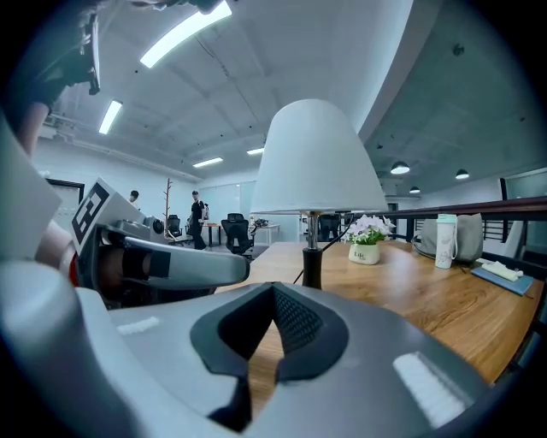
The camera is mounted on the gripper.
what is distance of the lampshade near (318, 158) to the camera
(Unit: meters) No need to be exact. 0.12
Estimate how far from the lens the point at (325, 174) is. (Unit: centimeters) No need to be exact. 11
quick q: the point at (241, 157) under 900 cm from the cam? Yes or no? yes
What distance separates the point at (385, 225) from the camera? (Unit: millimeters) 406
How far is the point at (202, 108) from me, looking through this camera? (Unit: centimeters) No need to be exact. 230
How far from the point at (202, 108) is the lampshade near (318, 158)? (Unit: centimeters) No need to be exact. 380
